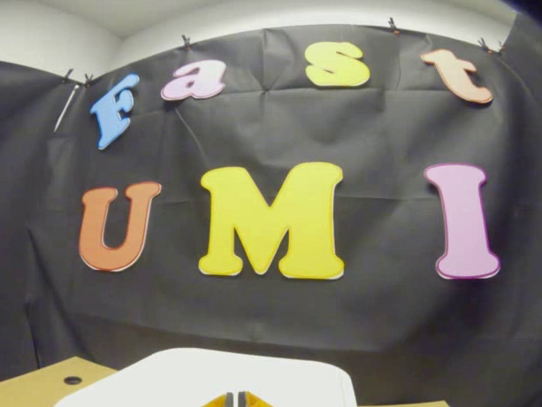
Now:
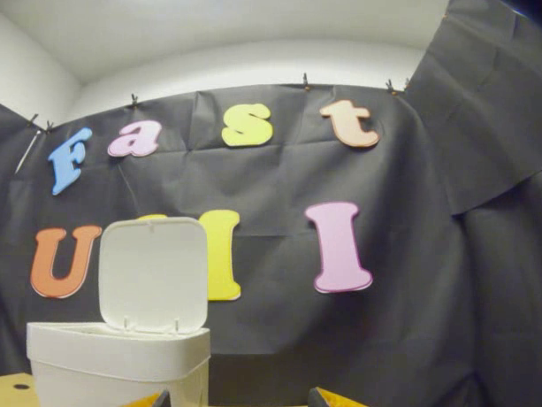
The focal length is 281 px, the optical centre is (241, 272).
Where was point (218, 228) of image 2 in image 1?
[316, 185]
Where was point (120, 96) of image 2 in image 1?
[168, 41]
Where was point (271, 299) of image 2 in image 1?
[382, 281]
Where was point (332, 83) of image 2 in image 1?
[424, 31]
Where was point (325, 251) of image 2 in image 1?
[450, 226]
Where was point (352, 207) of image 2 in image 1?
[479, 173]
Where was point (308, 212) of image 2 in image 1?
[428, 173]
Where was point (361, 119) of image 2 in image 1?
[468, 72]
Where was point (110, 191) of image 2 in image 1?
[168, 141]
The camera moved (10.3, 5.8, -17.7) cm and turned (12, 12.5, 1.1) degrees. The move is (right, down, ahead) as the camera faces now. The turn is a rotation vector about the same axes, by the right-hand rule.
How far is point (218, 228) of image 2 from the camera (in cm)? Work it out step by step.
Same point in image 1: (316, 185)
Lens distortion: too large to triangulate
Depth: about 85.5 cm
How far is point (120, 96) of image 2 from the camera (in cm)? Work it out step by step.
Same point in image 1: (168, 41)
Lens distortion: too large to triangulate
Depth: about 155.1 cm
